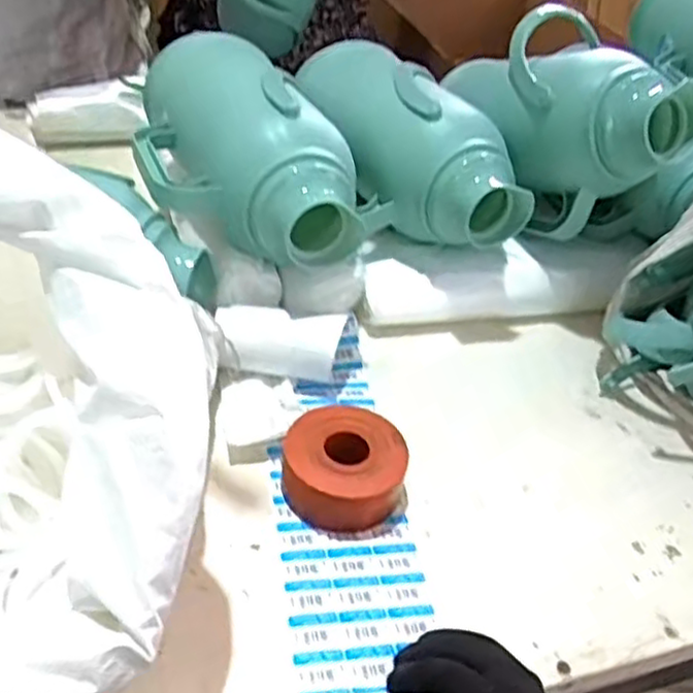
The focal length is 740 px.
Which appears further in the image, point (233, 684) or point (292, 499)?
point (292, 499)

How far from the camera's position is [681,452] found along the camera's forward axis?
0.70m

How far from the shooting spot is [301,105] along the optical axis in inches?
26.93

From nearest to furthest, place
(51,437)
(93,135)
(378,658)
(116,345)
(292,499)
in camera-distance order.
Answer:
(116,345)
(51,437)
(378,658)
(292,499)
(93,135)

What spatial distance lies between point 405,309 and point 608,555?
0.31 m

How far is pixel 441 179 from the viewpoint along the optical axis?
735 millimetres

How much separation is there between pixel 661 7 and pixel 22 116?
2.893ft

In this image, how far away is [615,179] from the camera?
0.74 meters

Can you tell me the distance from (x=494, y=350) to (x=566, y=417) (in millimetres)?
110

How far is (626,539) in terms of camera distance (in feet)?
2.01

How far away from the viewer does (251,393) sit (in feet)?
2.21

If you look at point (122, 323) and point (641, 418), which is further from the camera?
point (641, 418)

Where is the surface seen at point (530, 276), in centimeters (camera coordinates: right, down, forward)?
(20.3, -7.7, 81.3)

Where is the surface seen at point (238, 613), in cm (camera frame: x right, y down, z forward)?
(-7.5, 18.6, 51.6)

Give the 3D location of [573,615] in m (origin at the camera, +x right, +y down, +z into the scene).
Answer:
(0.168, 0.198, 0.544)

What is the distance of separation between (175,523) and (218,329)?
0.31 meters

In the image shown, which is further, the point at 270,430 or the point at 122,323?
the point at 270,430

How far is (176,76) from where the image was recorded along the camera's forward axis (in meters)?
0.79

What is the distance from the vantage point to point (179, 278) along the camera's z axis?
0.65 meters

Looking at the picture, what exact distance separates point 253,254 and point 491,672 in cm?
44.2

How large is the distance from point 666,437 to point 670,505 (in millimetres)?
86

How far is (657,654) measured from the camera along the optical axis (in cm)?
52.8

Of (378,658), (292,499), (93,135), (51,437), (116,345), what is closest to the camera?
(116,345)
